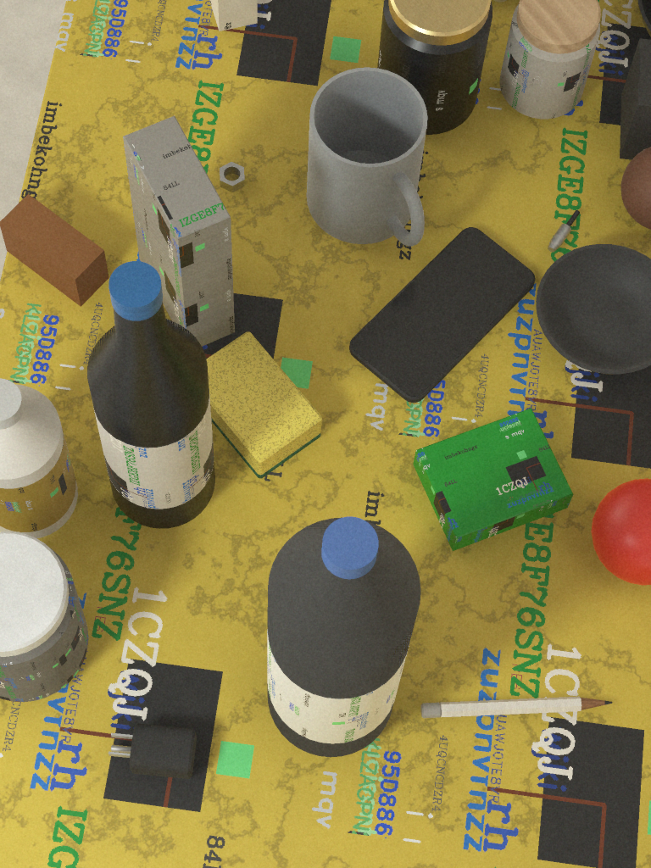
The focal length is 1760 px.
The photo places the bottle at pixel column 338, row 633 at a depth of 1.0 meters.
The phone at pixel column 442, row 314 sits 1.3 meters from the camera.
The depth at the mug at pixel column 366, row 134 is 1.4 meters.
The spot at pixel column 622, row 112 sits 1.4 meters from the camera.
